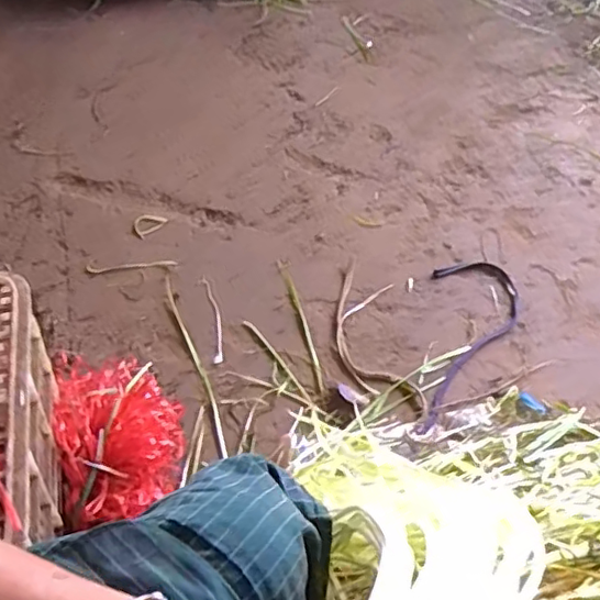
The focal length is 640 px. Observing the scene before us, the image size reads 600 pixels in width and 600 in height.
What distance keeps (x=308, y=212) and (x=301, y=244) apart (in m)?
0.088

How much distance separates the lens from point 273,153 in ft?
4.288

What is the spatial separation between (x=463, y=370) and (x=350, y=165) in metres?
0.504

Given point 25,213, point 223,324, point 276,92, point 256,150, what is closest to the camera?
point 223,324

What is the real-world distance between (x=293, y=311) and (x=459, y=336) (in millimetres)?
281

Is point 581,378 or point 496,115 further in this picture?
point 496,115

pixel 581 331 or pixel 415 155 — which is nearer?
pixel 581 331

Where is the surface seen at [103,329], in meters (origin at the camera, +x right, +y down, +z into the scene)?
(-0.304, 0.045, 0.989)

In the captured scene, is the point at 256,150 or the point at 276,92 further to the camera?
the point at 276,92

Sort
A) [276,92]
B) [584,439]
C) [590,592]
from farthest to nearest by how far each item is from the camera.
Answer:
1. [276,92]
2. [584,439]
3. [590,592]

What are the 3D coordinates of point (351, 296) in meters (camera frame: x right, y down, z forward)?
(0.087, -0.007, 1.086)

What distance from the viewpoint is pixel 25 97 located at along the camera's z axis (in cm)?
125.4

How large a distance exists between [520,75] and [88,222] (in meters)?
1.122

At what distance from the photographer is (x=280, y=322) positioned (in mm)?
1031

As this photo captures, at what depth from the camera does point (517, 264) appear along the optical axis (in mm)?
1200

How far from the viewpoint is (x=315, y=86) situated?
1.472 meters

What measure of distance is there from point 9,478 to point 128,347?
424mm

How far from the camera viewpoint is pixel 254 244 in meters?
1.142

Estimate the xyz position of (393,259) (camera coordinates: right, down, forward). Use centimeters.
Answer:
(16.8, -7.2, 114.0)

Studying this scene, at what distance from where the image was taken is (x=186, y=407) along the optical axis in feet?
3.004

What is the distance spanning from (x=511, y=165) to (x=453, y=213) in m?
0.226

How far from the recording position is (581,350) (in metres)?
1.100

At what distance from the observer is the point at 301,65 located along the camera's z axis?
60.14 inches
